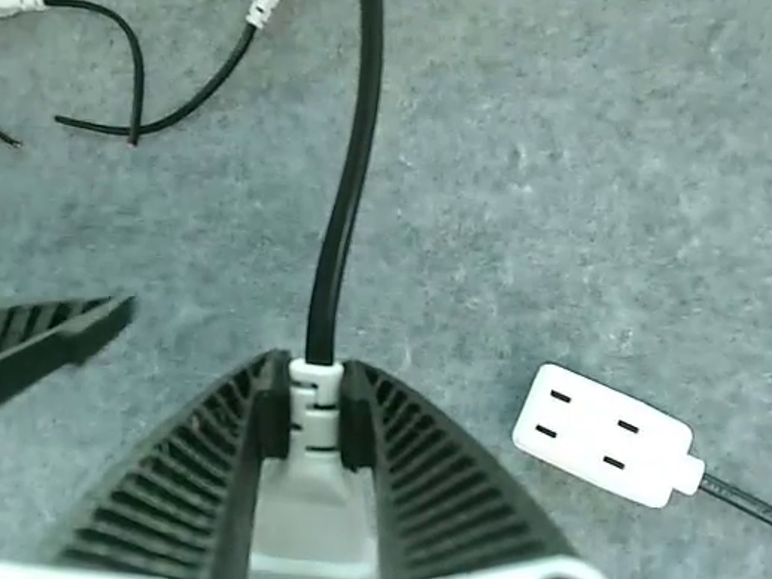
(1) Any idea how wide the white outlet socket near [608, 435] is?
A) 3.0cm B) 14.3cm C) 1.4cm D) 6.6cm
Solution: A)
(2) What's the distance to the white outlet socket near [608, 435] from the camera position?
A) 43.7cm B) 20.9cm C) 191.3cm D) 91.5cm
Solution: B)
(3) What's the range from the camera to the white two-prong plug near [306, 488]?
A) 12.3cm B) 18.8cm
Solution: A)
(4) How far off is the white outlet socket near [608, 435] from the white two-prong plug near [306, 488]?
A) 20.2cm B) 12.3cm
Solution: B)
